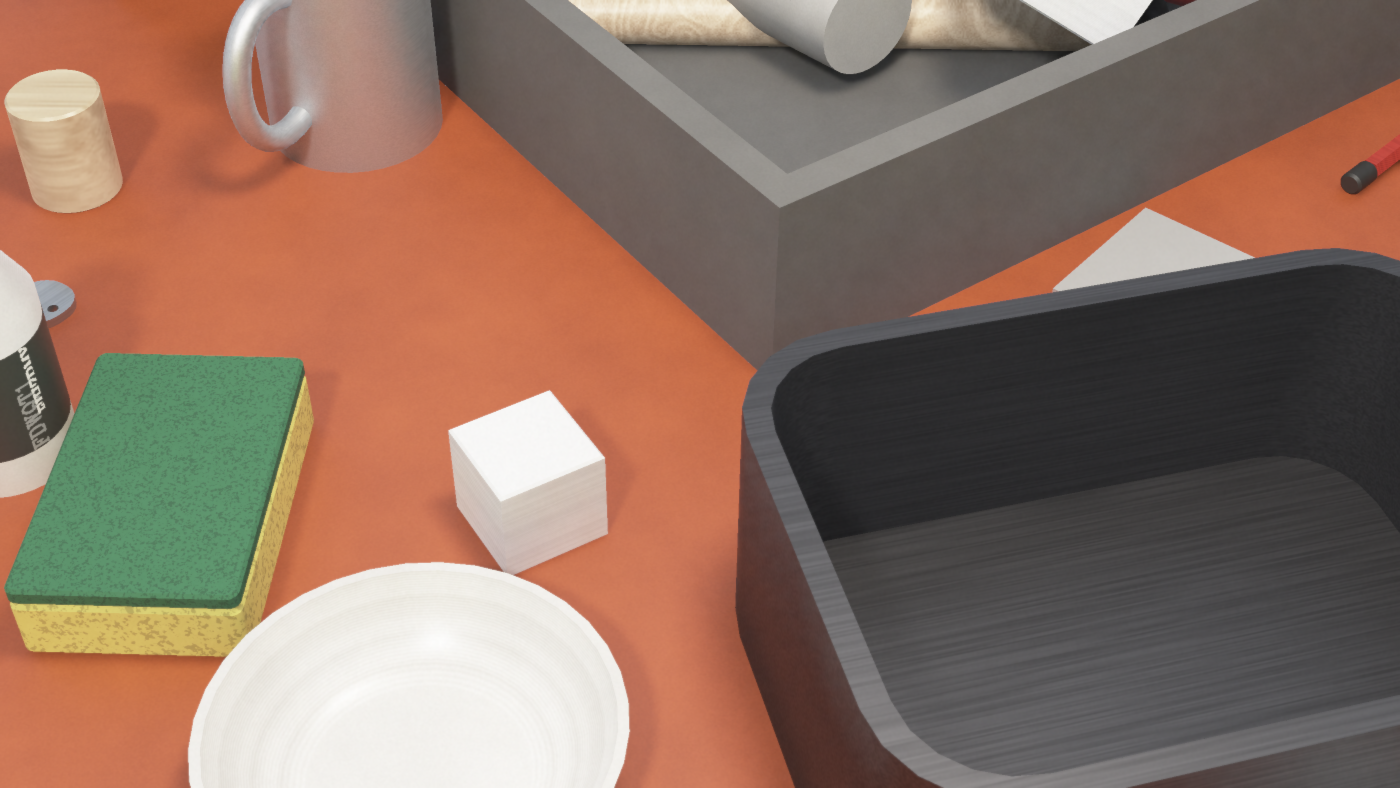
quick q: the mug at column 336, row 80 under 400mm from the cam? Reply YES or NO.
NO

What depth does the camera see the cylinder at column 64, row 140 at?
671mm

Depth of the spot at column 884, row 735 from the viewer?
415mm

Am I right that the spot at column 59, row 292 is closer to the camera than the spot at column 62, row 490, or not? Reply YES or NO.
NO

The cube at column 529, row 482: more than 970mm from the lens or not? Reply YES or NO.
NO

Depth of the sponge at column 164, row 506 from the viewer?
542mm

